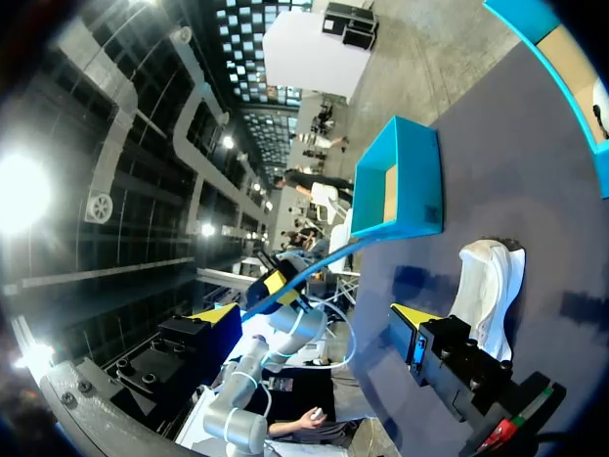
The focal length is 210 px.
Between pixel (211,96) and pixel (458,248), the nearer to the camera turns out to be pixel (458,248).
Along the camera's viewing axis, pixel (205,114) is 5.28 meters out.
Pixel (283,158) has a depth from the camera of 8.05 meters.
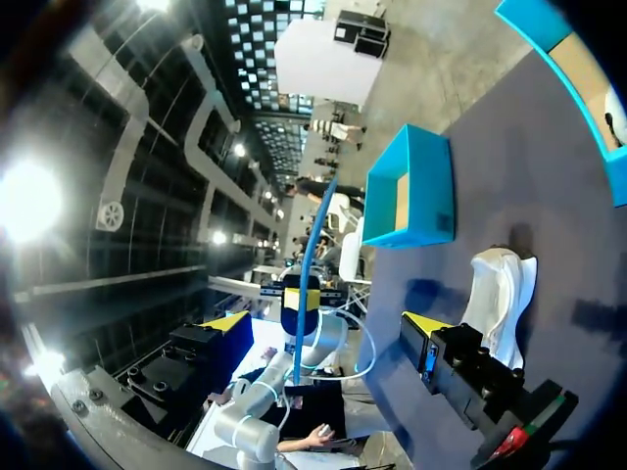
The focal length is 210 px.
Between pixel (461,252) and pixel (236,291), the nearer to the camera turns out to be pixel (461,252).
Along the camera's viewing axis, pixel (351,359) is 3.45 meters out.
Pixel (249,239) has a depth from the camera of 7.37 meters.
